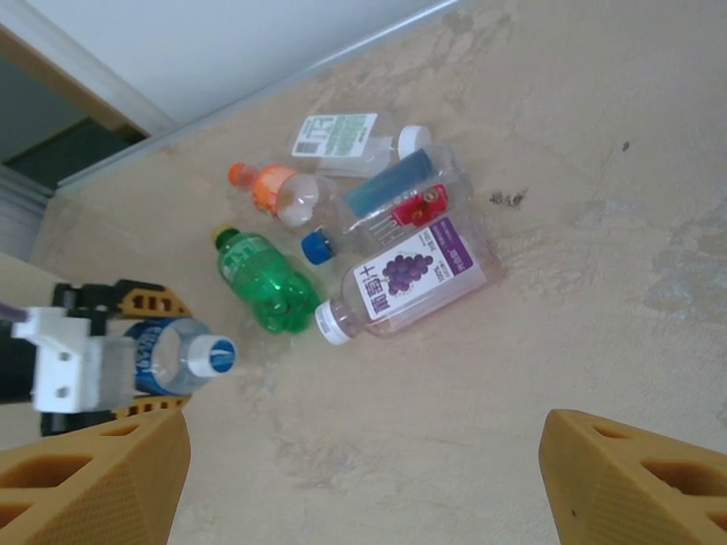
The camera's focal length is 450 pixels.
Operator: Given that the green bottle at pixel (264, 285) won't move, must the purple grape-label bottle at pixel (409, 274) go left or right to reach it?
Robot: Left
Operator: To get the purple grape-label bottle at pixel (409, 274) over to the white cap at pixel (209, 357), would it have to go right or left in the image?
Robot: Left
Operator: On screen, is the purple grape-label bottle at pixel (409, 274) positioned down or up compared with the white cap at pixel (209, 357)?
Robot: Up
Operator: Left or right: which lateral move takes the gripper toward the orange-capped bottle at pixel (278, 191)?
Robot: Left
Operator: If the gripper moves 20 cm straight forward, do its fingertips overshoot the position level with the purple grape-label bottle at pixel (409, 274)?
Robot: No
